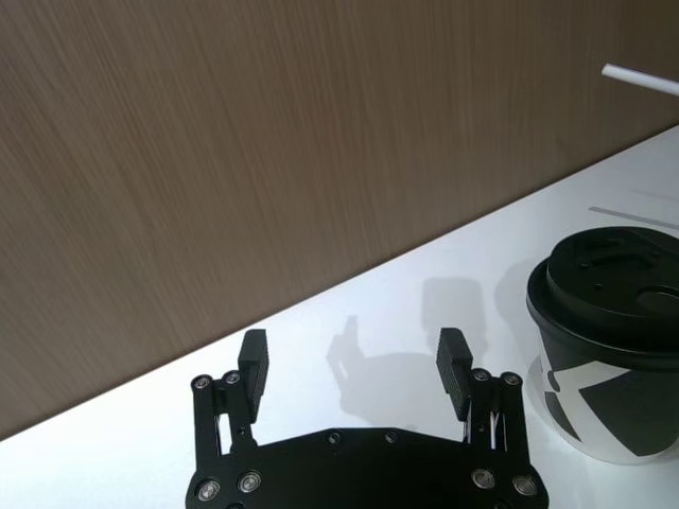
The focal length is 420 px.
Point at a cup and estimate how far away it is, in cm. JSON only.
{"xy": [609, 361], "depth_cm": 17.6}
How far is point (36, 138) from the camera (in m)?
0.27
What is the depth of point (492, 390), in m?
0.15
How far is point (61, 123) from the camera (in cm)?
27.6
